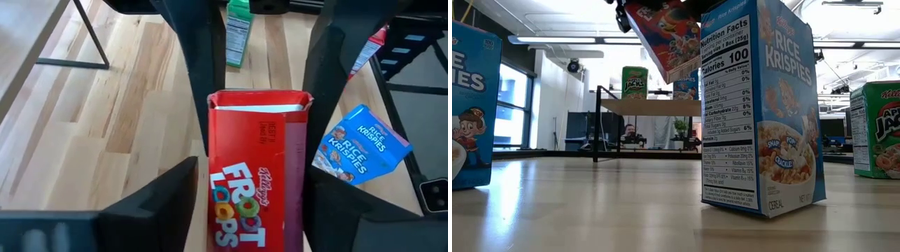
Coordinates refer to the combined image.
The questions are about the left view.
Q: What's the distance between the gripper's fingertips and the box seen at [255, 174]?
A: 3.6 cm.
